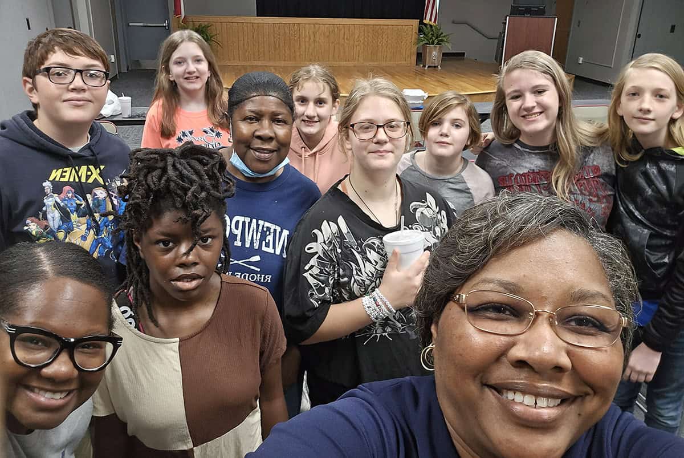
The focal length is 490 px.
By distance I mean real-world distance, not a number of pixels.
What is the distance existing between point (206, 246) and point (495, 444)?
31.9 inches

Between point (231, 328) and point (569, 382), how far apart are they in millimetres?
806

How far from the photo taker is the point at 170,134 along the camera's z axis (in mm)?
2502

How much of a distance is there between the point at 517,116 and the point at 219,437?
5.46ft

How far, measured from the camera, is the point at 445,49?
13.5m

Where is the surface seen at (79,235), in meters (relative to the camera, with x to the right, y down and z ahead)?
(-0.86, 0.02, 1.60)

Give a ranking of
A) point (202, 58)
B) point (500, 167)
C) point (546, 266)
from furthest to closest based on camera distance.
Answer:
point (202, 58), point (500, 167), point (546, 266)

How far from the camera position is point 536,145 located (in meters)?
2.12

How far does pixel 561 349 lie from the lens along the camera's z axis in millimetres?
801

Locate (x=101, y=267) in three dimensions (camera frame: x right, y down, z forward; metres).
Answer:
(-0.53, 0.08, 1.07)

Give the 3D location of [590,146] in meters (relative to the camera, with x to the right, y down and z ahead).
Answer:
(1.06, -0.35, 2.08)

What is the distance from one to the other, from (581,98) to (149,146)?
10.00 m

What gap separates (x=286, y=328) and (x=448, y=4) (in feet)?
45.2

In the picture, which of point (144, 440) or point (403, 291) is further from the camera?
point (403, 291)

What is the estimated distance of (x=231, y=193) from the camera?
1353 millimetres

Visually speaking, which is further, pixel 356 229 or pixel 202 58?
pixel 202 58

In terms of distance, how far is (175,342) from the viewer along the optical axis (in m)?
1.20

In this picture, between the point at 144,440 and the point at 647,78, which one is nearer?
the point at 144,440

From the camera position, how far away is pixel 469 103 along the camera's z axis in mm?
2203

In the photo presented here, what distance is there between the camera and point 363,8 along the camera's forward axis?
13156mm

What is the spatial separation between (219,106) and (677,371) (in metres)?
2.48

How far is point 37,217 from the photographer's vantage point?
1.54 meters

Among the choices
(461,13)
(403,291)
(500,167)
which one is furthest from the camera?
(461,13)
